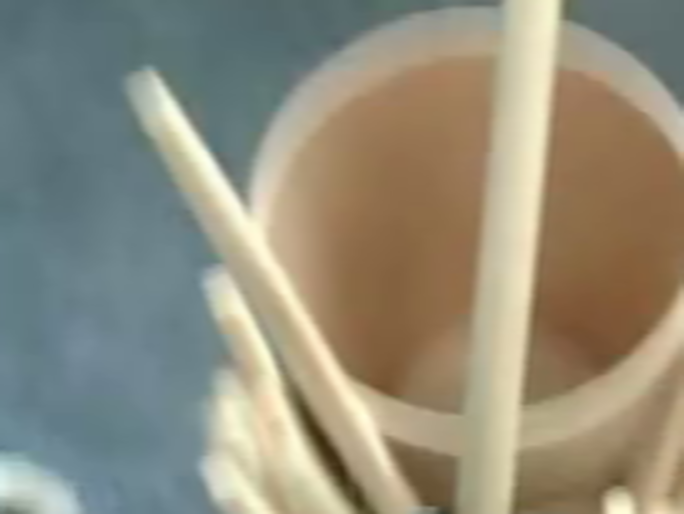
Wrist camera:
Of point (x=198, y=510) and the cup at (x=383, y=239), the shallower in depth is the cup at (x=383, y=239).
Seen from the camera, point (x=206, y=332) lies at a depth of 16.3 inches.
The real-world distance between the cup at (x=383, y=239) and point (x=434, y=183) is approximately 0.6 inches.
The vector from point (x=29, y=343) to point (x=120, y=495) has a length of 3.0 inches.
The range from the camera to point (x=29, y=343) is 16.8 inches.
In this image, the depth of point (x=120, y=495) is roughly 15.0 inches.
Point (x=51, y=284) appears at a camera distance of 17.4 inches.
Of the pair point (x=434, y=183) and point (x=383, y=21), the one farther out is point (x=383, y=21).
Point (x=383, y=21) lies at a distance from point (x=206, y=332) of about 6.8 inches.
